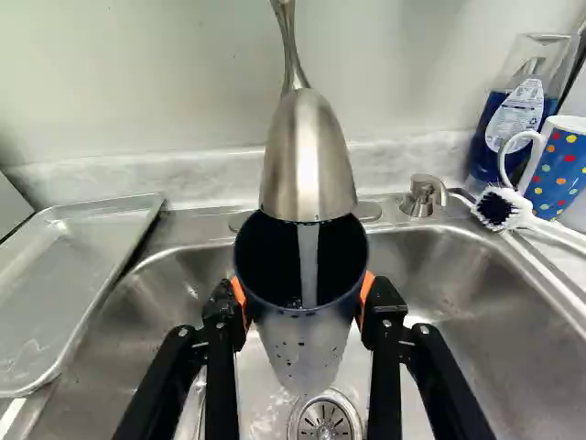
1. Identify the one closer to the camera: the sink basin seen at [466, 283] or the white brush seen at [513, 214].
white brush
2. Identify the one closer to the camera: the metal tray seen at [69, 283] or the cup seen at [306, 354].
cup
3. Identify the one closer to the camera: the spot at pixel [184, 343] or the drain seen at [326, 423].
spot at pixel [184, 343]
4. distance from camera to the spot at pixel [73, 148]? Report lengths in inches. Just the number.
14.9
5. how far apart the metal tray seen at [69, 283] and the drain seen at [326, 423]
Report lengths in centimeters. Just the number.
42.6
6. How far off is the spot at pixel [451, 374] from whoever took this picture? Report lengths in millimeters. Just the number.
97
